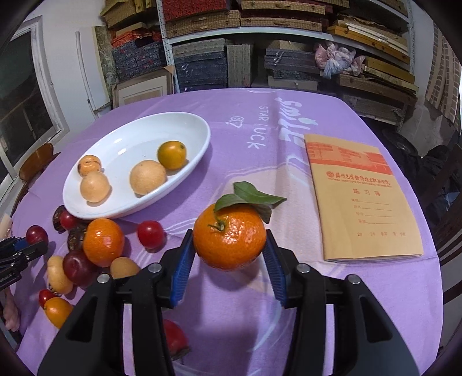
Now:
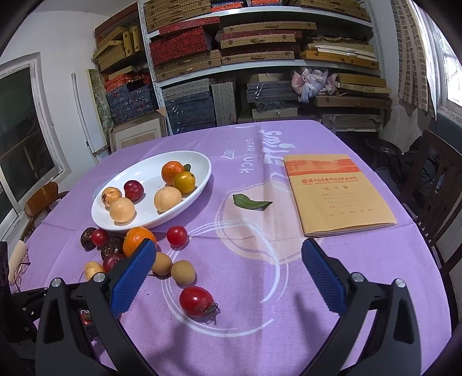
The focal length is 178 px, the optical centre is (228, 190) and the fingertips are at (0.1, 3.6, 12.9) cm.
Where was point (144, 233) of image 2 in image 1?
[107, 228]
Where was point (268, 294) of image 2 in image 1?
[260, 340]
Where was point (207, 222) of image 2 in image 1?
[193, 217]
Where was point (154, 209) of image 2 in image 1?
[130, 189]
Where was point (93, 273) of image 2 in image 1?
[54, 274]
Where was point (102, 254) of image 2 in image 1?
[68, 245]
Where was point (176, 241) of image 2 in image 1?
[148, 241]
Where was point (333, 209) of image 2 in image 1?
[363, 225]
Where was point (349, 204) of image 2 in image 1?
[381, 221]
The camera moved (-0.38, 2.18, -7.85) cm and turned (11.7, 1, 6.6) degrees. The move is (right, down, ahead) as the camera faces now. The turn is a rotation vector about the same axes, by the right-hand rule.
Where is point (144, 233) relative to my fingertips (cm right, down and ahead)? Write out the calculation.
Match in image 1: (107, 228)
Lens distortion: too large to triangulate
Estimated depth ≈ 19.4 cm
Right of the camera ≈ -10.2 cm
Down from the camera ≈ 5.3 cm
Offset = (right, down, depth) − fingertips = (-10.2, 5.3, 19.4) − (0.1, 3.6, 12.9) = (-10.3, 1.7, 6.5) cm
Between the fingers? no
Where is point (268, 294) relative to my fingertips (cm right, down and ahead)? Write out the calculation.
Match in image 1: (260, 340)
Lens distortion: too large to triangulate
Estimated depth ≈ 14.9 cm
Right of the camera ≈ 3.9 cm
Down from the camera ≈ 10.2 cm
Offset = (right, down, depth) − fingertips = (3.9, 10.2, 14.9) − (0.1, 3.6, 12.9) = (3.8, 6.6, 2.0) cm
Between the fingers? no
